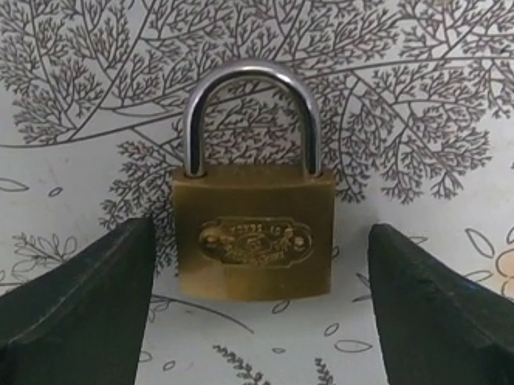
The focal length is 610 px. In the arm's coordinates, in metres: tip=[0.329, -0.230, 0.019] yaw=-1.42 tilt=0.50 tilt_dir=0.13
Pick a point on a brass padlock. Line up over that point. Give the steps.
Brass padlock: pixel (251, 221)
Going straight down, the gripper lands at: (259, 235)
Error right in the picture: about -0.002 m
Error up in the picture: about 0.007 m
Picture right, in the arm's axes = (cos(yaw), sin(yaw)) = (cos(-1.42), sin(-1.42)) = (0.150, -0.989)
Picture up, in the arm's axes = (-sin(yaw), cos(yaw)) = (0.989, 0.150)
Move = error right * picture right + error up * picture up = -0.002 * (0.150, -0.989) + 0.007 * (0.989, 0.150) = (0.007, 0.003) m
New position = tip + move = (0.329, -0.230) + (0.007, 0.003) = (0.336, -0.227) m
Length of the move = sqrt(0.007^2 + 0.003^2) = 0.008 m
Lined up already (within 0.02 m)? 0.008 < 0.02, so yes
